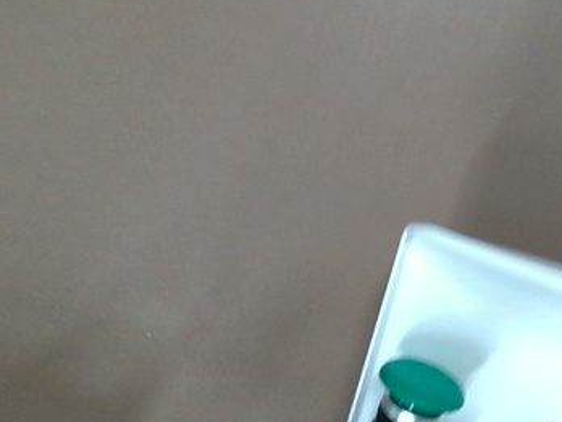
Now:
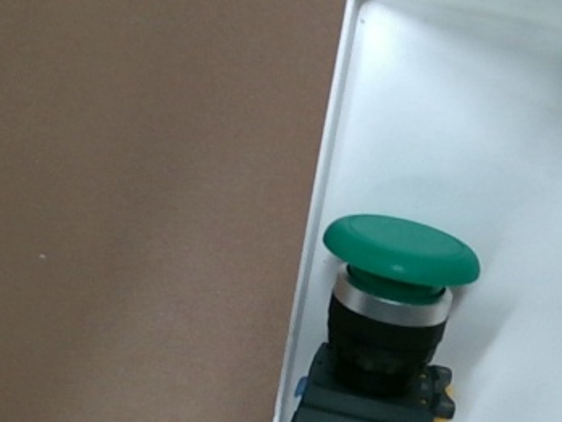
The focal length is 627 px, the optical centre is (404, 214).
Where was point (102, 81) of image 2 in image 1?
[207, 214]
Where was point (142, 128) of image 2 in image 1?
[232, 248]
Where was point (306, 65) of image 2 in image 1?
[350, 216]
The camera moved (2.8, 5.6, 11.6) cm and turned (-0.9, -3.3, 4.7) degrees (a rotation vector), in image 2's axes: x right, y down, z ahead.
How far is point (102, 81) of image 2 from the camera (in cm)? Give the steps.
In image 1: (207, 214)
Lens distortion: small
Corrected for the turn = (207, 214) rotated by (0.9, 3.3, -4.7) degrees = (246, 219)
Disparity in x = 246 - 102 = 144 px
Pixels from centre = 246 - 404 = -158 px
Depth = (focal length * move right - pixels from centre * move ahead) / disparity = (627 * 2.8 - (-158) * 11.6) / 144 = (1755.6 - (-1832.8)) / 144 = 3588.4 / 144 = 24.9 cm
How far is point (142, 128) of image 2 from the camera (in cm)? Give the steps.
In image 1: (232, 248)
Lens distortion: small
Corrected for the turn = (232, 248) rotated by (0.9, 3.3, -4.7) degrees = (273, 250)
Disparity in x = 273 - 142 = 131 px
Pixels from centre = 273 - 404 = -131 px
Depth = (focal length * move right - pixels from centre * move ahead) / disparity = (627 * 2.8 - (-131) * 11.6) / 131 = (1755.6 - (-1519.6)) / 131 = 3275.2 / 131 = 25.0 cm
